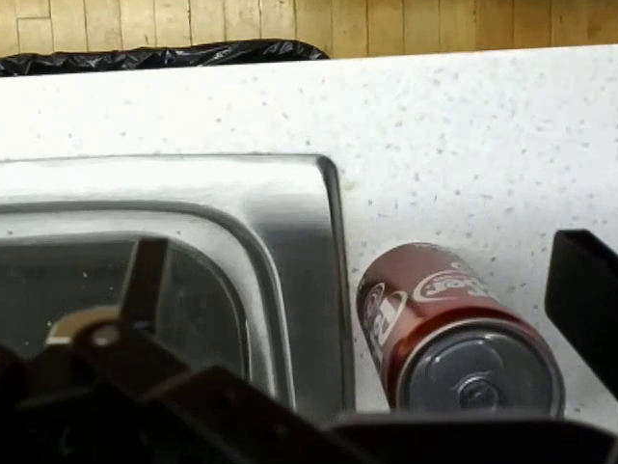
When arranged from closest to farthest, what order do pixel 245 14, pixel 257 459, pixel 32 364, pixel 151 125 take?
1. pixel 257 459
2. pixel 32 364
3. pixel 151 125
4. pixel 245 14

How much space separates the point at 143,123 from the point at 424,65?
0.129 metres

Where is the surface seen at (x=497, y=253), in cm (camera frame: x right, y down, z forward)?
(8.6, 0.9, 34.2)

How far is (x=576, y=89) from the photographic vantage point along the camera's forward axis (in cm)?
33.0

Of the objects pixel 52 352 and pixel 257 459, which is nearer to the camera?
pixel 257 459

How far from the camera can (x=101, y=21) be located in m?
1.179

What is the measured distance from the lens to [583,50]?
1.071ft

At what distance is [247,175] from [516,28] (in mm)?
1021

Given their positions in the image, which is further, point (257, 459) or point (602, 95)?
point (602, 95)

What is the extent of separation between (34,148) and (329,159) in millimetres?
135

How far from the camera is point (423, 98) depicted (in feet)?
1.064

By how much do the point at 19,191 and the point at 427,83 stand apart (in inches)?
7.51

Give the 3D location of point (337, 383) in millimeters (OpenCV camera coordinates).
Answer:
(13, 70, 339)

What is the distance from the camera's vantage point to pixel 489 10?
1208 millimetres

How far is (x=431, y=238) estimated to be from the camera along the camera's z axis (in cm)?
33.9

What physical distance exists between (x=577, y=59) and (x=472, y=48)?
934 mm

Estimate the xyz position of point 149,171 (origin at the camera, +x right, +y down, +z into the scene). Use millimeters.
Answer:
(-72, -28, 315)

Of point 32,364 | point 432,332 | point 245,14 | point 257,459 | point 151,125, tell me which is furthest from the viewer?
point 245,14

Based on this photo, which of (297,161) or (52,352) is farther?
(297,161)

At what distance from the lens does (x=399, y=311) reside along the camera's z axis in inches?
11.02

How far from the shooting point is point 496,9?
120.9cm

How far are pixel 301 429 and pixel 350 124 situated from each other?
24.6 centimetres

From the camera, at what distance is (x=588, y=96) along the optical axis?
331mm
